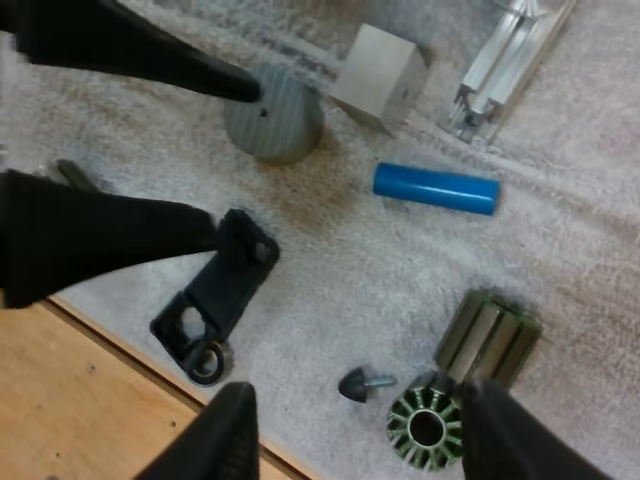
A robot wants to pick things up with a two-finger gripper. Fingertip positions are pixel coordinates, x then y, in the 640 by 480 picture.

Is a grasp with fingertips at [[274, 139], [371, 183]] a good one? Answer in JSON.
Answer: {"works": false, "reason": "misses"}

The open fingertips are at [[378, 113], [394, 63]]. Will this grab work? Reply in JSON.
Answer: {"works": false, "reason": "too_narrow"}

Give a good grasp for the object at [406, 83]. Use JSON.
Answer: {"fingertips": [[366, 143], [406, 31]]}

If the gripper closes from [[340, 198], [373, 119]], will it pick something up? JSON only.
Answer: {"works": false, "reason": "misses"}

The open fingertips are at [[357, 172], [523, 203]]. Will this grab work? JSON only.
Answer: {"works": true}

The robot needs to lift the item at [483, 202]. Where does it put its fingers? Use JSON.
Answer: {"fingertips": [[428, 226], [443, 151]]}

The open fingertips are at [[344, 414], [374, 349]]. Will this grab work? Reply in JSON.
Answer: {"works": true}

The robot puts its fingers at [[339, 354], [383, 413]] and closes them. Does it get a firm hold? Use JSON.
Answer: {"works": false, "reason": "blocked"}

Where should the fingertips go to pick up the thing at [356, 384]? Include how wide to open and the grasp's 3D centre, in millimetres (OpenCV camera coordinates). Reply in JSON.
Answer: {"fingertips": [[332, 428], [390, 336]], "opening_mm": 64, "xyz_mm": [19, 75, 343]}

